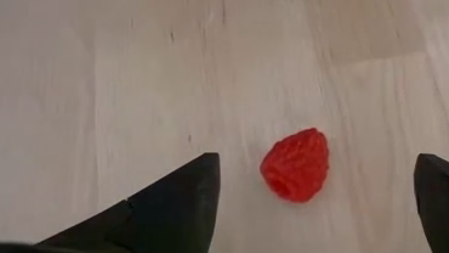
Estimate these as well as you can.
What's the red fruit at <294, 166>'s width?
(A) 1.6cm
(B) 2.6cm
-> (B)
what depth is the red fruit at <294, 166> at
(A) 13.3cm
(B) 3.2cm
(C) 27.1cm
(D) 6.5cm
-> (A)
